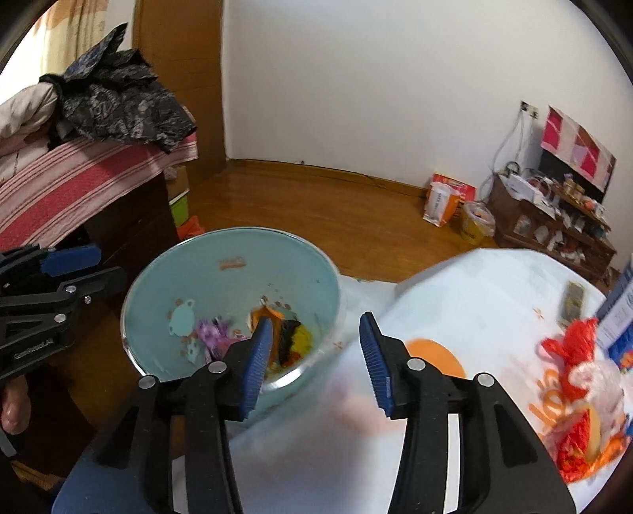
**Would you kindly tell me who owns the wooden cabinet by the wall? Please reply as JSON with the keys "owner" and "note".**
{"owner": null, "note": "The photo does not show who owns the cabinet."}

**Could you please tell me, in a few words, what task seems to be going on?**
Possibly clearing wrappers into a basin.

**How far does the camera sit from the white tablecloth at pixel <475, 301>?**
20.2 centimetres

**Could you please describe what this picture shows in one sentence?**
Dark gripper jaws with blue tips reach over a white-covered surface and a light-blue basin holding colourful wrappers, in a room with a wooden floor, a bed and a small cabinet.

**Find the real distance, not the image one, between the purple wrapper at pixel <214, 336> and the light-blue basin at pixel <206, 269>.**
9.8 centimetres

